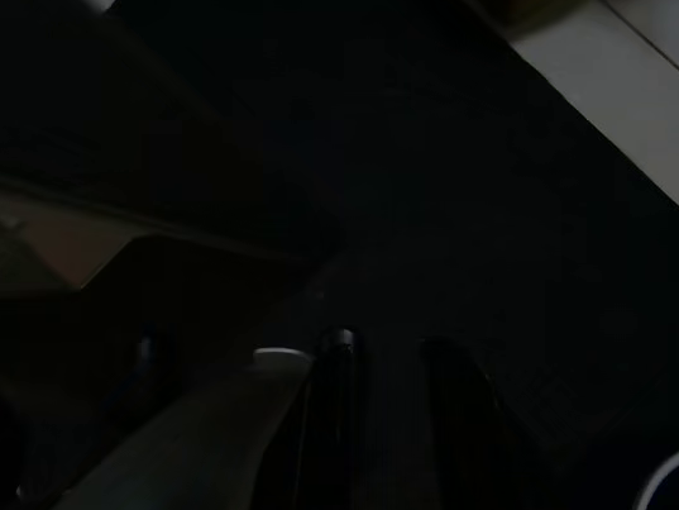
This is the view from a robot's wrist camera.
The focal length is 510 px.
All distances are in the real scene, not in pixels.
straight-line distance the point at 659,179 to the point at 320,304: 0.451 meters
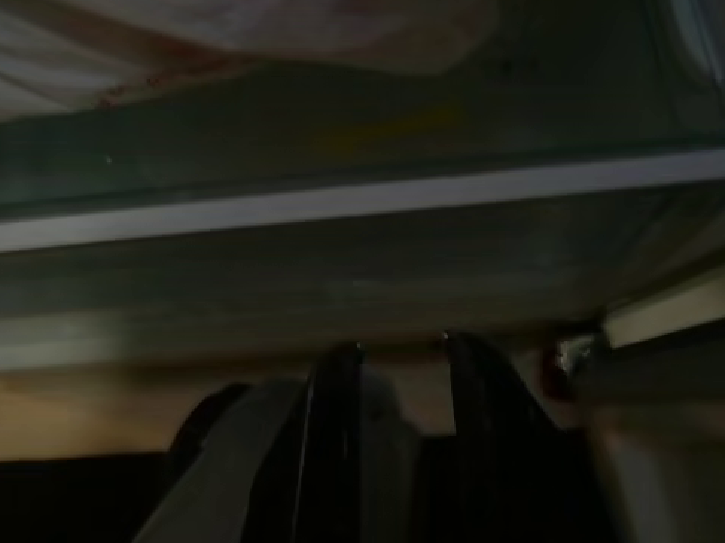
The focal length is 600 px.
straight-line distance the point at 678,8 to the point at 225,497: 0.192 meters
